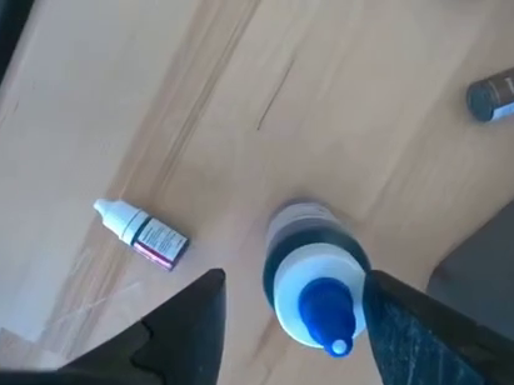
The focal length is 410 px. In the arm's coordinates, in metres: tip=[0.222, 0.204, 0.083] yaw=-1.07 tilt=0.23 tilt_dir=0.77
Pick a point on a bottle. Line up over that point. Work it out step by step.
Bottle: at (507, 93)
Where the gripper would land: (291, 235)
Offset right in the image ~ 0.089 m
Offset up in the image ~ 0.065 m
Image right, in the arm's axes = (cos(yaw), sin(yaw)) = (cos(-1.07), sin(-1.07)) = (0.480, -0.877)
Image up, in the arm's axes = (-sin(yaw), cos(yaw)) = (0.877, 0.480)
Move = offset right * image right + offset up * image up = 0.089 * (0.480, -0.877) + 0.065 * (0.877, 0.480) = (0.100, -0.047) m
New position = tip + move = (0.222, 0.204) + (0.100, -0.047) = (0.322, 0.157) m
Length of the move = sqrt(0.100**2 + (-0.047)**2) = 0.110 m
Lined up before moving (within 0.02 m)? 0.110 >= 0.02, so no
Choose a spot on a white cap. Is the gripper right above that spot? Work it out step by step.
White cap: at (124, 216)
Where the gripper would land: (291, 235)
Offset right in the image ~ -0.078 m
Offset up in the image ~ 0.010 m
Image right, in the arm's axes = (cos(yaw), sin(yaw)) = (cos(-1.07), sin(-1.07)) = (0.480, -0.877)
Image up, in the arm's axes = (-sin(yaw), cos(yaw)) = (0.877, 0.480)
Move = offset right * image right + offset up * image up = -0.078 * (0.480, -0.877) + 0.010 * (0.877, 0.480) = (-0.029, 0.073) m
New position = tip + move = (0.222, 0.204) + (-0.029, 0.073) = (0.193, 0.277) m
Length of the move = sqrt((-0.029)**2 + 0.073**2) = 0.079 m
Lined up (within 0.02 m)? 0.079 >= 0.02, so no
